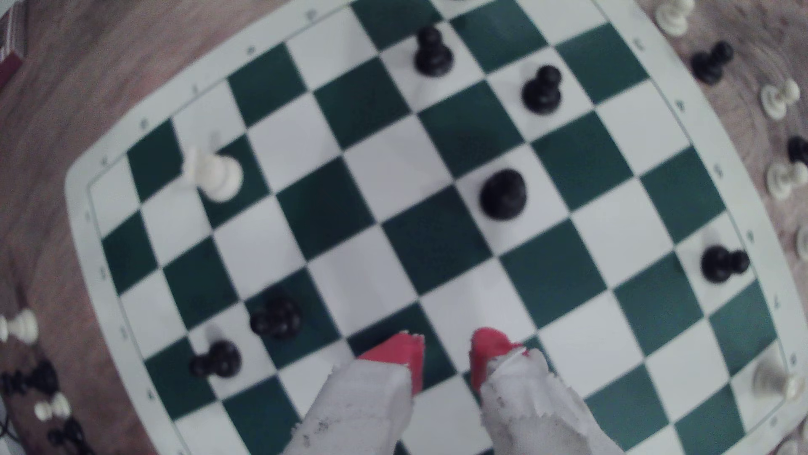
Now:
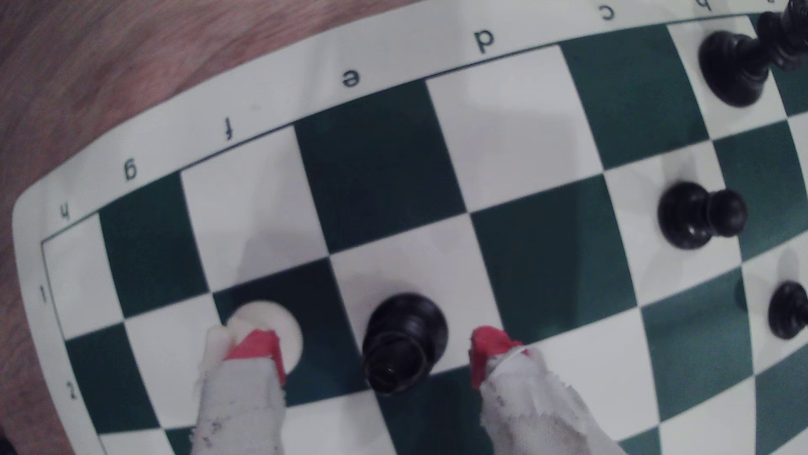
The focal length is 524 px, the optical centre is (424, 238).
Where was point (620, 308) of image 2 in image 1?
[403, 118]
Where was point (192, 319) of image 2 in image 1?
[180, 190]
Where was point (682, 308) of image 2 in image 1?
[447, 110]
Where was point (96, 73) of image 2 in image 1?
[119, 85]
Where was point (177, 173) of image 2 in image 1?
[170, 118]
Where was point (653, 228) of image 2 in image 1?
[415, 73]
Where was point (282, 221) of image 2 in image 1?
[224, 123]
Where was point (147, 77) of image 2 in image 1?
[150, 78]
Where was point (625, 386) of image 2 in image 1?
[420, 162]
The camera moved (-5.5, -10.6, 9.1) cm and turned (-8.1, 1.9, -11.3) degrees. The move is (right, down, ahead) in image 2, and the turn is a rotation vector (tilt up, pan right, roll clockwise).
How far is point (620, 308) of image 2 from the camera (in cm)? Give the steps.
In image 1: (403, 118)
Lens distortion: too large to triangulate
Estimated depth ≈ 12.8 cm
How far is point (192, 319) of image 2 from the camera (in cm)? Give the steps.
In image 1: (180, 190)
Lens distortion: too large to triangulate
Estimated depth ≈ 13.6 cm
